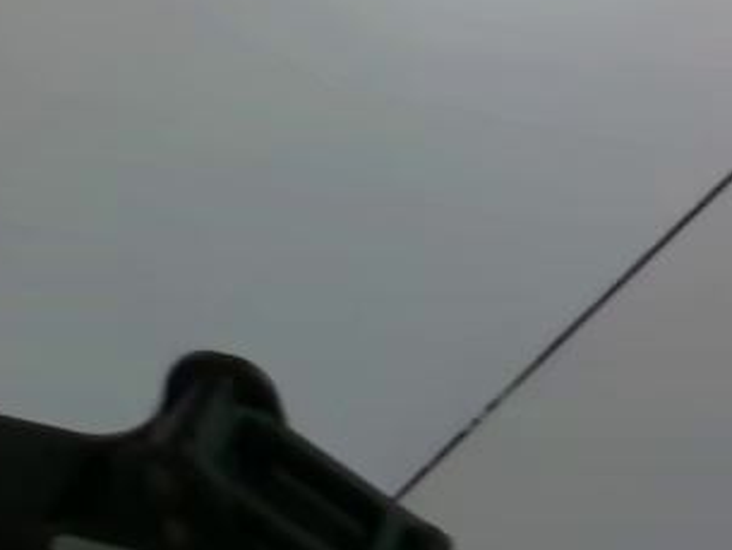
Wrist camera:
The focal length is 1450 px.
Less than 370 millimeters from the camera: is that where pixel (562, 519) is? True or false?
false
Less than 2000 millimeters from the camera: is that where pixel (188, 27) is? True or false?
true
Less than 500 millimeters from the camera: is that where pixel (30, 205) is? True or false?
false
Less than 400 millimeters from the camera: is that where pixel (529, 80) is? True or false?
false
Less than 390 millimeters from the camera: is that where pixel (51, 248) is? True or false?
false
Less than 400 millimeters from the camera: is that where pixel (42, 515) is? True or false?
true
